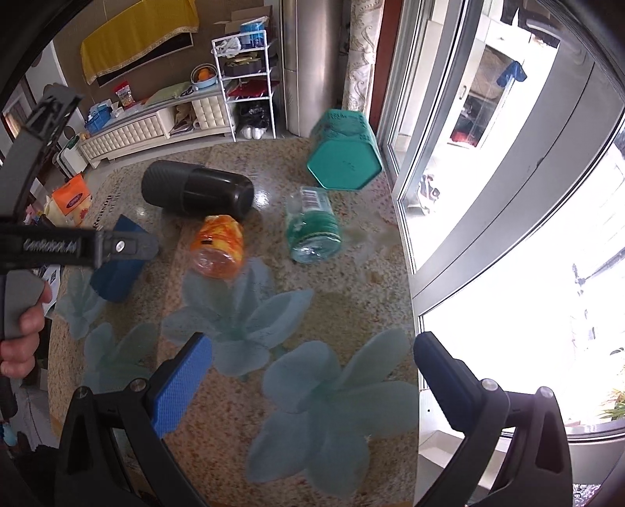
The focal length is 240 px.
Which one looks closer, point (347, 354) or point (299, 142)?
point (347, 354)

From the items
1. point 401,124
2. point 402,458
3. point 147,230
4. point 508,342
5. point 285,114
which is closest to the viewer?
point 402,458

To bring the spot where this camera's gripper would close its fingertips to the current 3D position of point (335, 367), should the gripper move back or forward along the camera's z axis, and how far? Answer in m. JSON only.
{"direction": "forward", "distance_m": 0.120}

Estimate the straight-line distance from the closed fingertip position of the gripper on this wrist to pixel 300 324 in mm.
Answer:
146

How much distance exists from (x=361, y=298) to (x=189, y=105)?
208.1 centimetres

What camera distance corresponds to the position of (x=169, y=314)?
0.269 m

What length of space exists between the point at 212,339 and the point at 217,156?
33.3cm

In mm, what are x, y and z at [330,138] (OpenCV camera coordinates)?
(20, -158, 271)

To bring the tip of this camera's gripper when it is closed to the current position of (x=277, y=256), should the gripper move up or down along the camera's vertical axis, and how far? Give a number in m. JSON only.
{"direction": "up", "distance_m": 0.046}

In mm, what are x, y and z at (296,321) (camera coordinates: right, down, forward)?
(-20, 66, 271)

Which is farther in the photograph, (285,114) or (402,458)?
(285,114)

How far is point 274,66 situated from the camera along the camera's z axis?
1.118 m

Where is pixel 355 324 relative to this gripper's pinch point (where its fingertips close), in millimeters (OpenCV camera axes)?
(47, 33, 141)

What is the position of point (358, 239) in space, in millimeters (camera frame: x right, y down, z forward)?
(60, -33, 319)

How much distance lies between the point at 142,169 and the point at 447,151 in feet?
6.011

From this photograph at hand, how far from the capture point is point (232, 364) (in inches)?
9.73

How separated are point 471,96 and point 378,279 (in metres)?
1.642

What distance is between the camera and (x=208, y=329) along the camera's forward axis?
264mm

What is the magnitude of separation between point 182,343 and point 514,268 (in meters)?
0.650

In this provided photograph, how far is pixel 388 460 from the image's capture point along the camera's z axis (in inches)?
7.74

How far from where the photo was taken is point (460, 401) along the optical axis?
0.063 metres

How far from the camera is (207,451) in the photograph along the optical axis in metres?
0.196

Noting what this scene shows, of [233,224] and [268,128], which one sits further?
[268,128]

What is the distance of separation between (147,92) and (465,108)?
8.176 feet

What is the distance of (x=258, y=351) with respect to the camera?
25.5cm

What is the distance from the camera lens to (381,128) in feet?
4.475

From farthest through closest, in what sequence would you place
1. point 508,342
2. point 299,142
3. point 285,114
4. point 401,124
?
point 285,114, point 401,124, point 508,342, point 299,142
